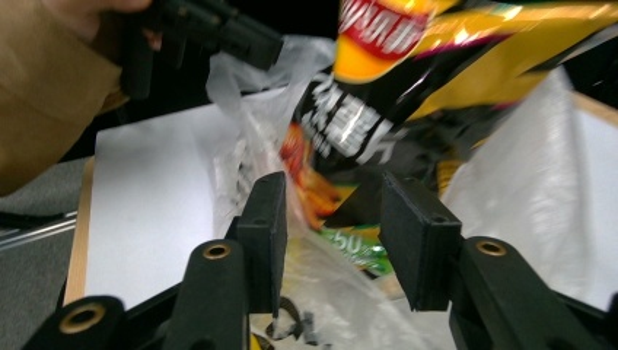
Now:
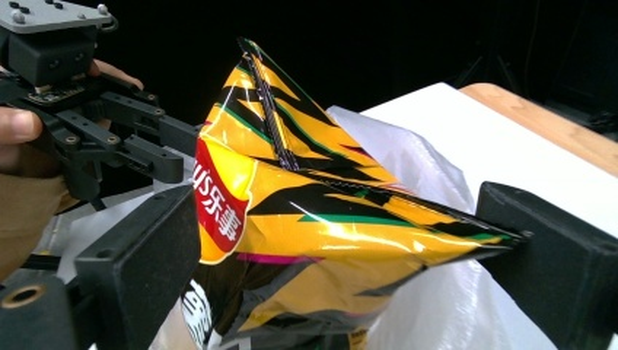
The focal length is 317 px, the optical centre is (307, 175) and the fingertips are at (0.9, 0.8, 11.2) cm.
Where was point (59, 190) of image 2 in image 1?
[115, 83]
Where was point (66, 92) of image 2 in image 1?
out of view
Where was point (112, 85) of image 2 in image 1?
out of view
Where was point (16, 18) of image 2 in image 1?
out of view
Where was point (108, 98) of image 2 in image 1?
out of view
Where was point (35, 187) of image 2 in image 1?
[104, 70]
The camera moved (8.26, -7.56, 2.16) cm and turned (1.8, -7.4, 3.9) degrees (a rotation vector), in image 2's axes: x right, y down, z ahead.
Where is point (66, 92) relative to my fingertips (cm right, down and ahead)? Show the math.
In image 1: out of view, so can't triangulate
Depth by eye ~ 19.9 cm
Right of the camera ~ -15.3 cm
Down from the camera ~ -5.3 cm
From the fingertips = (right, down, depth) - fingertips = (-15.3, -5.3, 19.9) - (0.9, 0.8, 11.2) = (-16.2, -6.1, 8.7) cm
Would closing now pinch that exact spot? no
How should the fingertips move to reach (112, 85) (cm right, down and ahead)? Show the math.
In image 1: out of view, so can't triangulate
Depth by eye ~ 22.9 cm
Right of the camera ~ -14.2 cm
Down from the camera ~ -6.6 cm
From the fingertips = (right, down, depth) - fingertips = (-14.2, -6.6, 22.9) - (0.9, 0.8, 11.2) = (-15.1, -7.4, 11.7) cm
Would closing now pinch that exact spot? no
